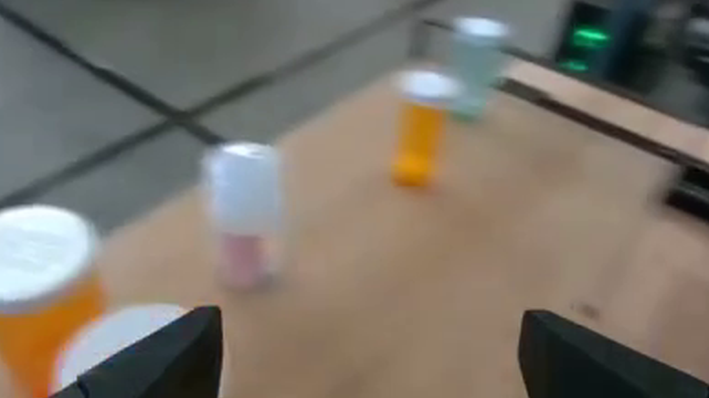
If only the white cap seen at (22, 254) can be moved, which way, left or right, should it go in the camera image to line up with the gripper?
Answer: right
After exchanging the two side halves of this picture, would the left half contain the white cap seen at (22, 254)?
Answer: no
